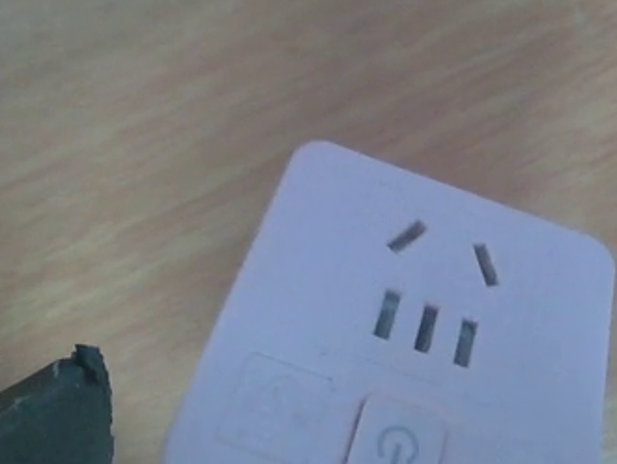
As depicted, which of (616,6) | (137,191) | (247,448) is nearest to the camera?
(247,448)

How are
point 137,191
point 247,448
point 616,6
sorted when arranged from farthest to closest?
point 137,191
point 616,6
point 247,448

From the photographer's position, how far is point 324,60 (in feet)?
0.550

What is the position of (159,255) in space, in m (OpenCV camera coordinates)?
(-0.034, 0.005, 0.180)

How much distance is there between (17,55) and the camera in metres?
0.176

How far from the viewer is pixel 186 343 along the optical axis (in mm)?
183

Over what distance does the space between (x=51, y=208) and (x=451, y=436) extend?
0.116 meters

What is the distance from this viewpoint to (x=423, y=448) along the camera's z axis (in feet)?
0.336

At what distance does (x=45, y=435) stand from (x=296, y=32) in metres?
0.107

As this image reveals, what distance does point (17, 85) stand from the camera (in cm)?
17.7

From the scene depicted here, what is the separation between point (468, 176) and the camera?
168 millimetres

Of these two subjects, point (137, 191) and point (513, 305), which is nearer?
point (513, 305)

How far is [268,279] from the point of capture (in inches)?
4.45

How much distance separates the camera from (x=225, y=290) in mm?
180

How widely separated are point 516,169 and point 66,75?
0.349 feet

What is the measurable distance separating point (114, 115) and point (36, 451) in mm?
103

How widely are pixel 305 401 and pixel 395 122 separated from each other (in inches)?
3.23

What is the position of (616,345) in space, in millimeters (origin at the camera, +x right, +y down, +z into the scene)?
(73, 27, 171)

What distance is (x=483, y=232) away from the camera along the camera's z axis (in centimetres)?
11.9

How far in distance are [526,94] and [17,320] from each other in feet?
0.428

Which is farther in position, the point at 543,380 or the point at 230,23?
the point at 230,23

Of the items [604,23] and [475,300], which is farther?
[604,23]

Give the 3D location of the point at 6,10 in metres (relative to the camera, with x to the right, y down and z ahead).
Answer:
(-0.069, -0.051, 0.175)
